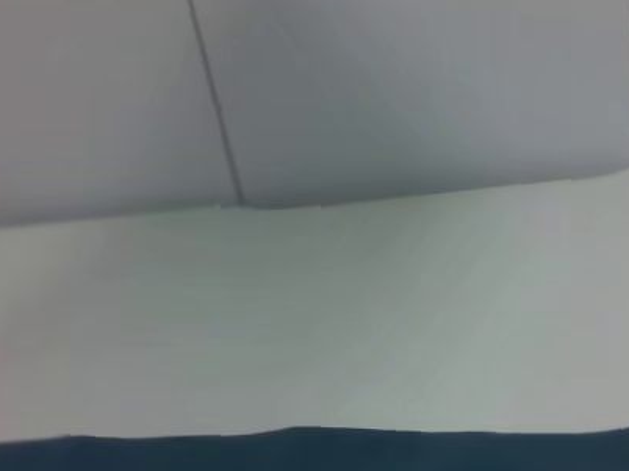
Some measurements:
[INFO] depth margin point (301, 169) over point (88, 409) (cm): 31
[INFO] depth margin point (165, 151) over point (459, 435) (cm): 50
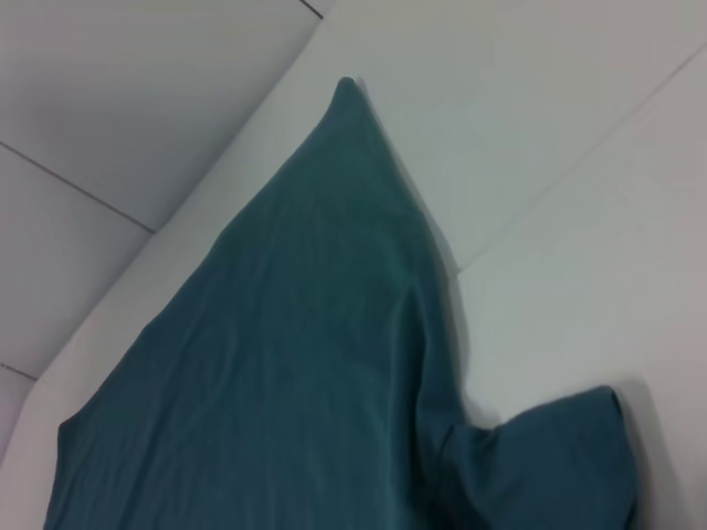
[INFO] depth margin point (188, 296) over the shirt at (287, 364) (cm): 24
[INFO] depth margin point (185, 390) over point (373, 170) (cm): 8
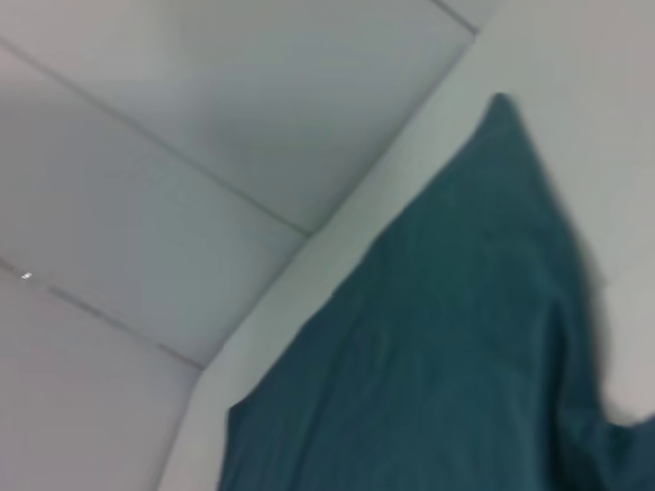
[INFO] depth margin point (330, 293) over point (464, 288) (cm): 32
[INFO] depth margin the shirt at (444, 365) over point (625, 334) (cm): 14
